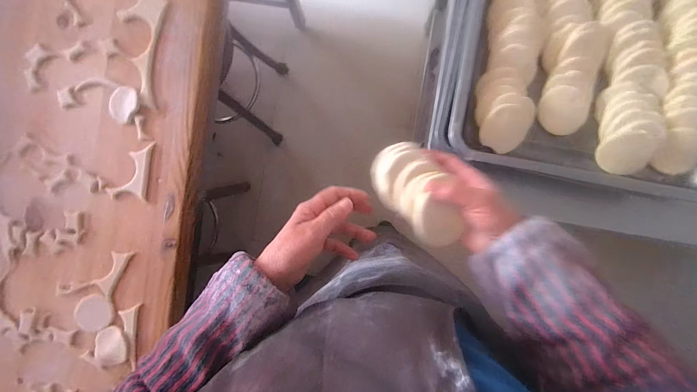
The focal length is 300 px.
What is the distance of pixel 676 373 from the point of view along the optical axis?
0.856ft

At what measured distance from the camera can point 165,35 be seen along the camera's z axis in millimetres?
549

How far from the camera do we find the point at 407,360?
232 millimetres

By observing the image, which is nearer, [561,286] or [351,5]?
[561,286]

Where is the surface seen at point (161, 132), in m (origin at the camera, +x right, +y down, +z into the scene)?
(-0.339, -0.116, 0.550)

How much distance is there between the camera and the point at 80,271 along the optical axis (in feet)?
1.80

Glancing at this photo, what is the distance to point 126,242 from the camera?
0.55m

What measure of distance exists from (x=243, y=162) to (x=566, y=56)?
115.0 cm

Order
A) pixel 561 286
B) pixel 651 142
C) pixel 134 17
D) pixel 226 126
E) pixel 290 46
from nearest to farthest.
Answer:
pixel 561 286 → pixel 651 142 → pixel 134 17 → pixel 226 126 → pixel 290 46

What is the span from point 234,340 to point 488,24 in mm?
541

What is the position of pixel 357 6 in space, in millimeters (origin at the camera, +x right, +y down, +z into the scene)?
(46, -930, 1490)

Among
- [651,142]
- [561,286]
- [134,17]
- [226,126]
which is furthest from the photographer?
[226,126]

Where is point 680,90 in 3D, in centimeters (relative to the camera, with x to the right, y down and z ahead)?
(46.9, -15.0, 42.8)

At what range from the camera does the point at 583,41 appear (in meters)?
0.43

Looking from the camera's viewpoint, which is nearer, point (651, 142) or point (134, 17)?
point (651, 142)

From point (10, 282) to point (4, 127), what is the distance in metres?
0.28

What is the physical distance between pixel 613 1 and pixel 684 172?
0.27 meters

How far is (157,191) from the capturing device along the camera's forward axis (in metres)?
0.55

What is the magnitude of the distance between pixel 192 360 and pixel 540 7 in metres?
0.65

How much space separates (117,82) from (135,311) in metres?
0.42

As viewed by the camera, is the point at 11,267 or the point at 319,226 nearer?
the point at 319,226

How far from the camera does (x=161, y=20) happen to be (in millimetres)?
549

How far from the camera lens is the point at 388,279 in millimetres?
414
